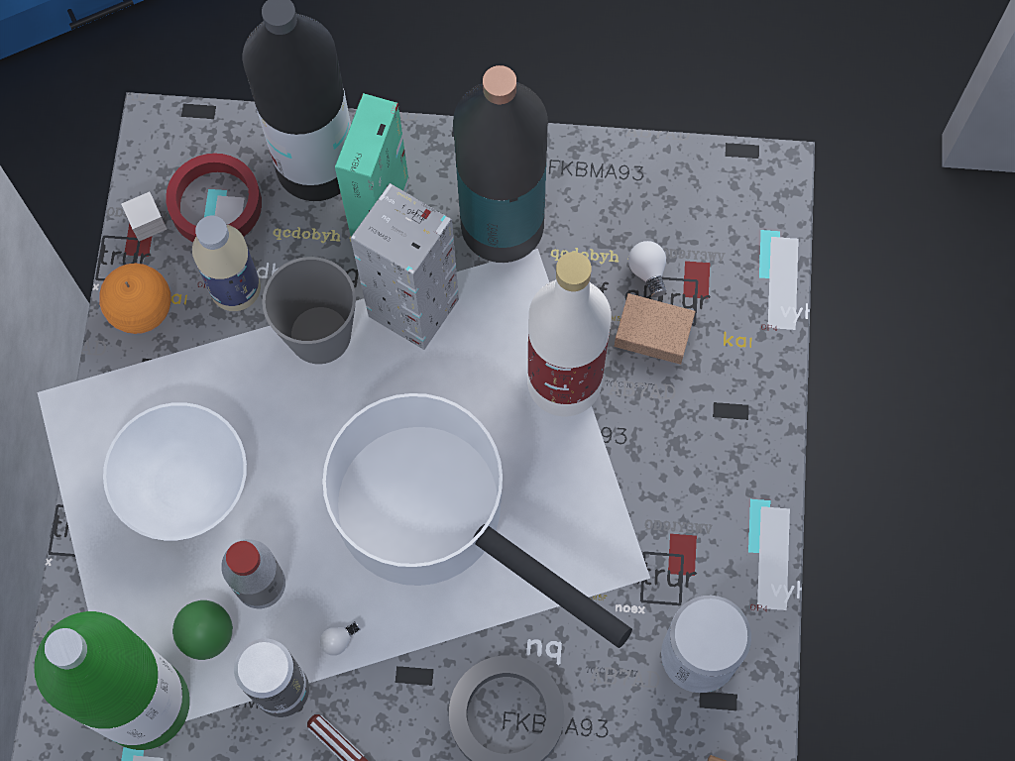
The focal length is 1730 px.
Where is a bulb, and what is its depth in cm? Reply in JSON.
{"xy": [337, 638], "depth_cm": 165.0}
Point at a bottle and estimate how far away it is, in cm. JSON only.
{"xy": [225, 265], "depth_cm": 168.3}
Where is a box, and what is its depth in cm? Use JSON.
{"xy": [406, 266], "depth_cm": 158.0}
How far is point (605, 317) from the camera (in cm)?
156.9
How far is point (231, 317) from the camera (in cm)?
178.5
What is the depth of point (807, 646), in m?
2.60
